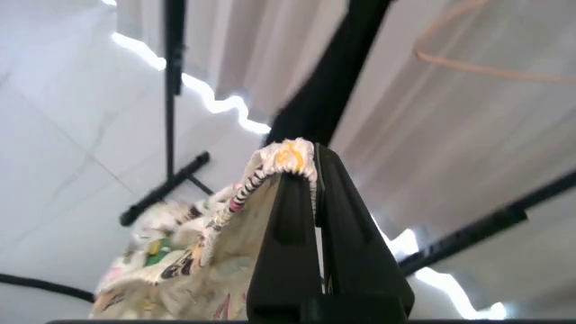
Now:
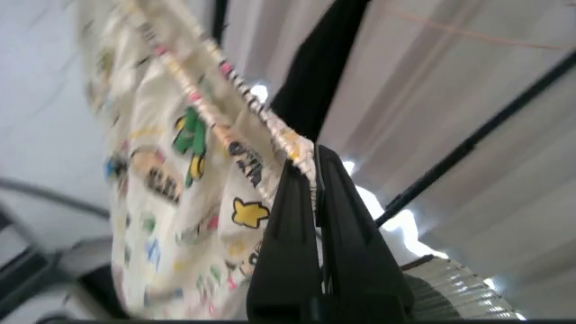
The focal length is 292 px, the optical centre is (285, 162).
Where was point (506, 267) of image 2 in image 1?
[520, 295]
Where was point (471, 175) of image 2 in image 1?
[483, 202]
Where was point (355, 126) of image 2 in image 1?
[348, 148]
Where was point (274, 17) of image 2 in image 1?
[248, 24]
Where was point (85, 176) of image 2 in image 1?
[23, 238]
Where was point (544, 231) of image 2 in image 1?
[568, 263]
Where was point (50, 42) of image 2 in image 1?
out of view
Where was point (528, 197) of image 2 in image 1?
[550, 228]
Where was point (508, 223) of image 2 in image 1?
[525, 253]
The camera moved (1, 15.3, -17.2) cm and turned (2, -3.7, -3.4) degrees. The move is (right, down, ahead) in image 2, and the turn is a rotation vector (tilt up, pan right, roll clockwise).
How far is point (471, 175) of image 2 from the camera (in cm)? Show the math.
In image 1: (483, 202)
Lens distortion: small
With the camera's turn undone = (483, 202) rotated by (-2, 3.7, 3.4) degrees = (510, 228)
Shift in y = 228 - 175 = 53 px
Pixels from centre = 228 - 162 = 66 px
Depth = (focal length * move down - pixels from centre * move ahead) / shift = (292 * 15.3 - 66 * (-17.2)) / 53 = (4467.6 - (-1135.2)) / 53 = 5602.8 / 53 = 105.7 cm
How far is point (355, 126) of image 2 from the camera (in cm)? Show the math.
In image 1: (348, 148)
Lens distortion: small
With the camera's turn undone = (348, 148) rotated by (-2, 3.7, 3.4) degrees = (368, 162)
Shift in y = 162 - 126 = 36 px
Pixels from centre = 162 - 162 = 0 px
Depth = (focal length * move down - pixels from centre * move ahead) / shift = (292 * 15.3 - 0 * (-17.2)) / 36 = (4467.6 - 0) / 36 = 4467.6 / 36 = 124.1 cm
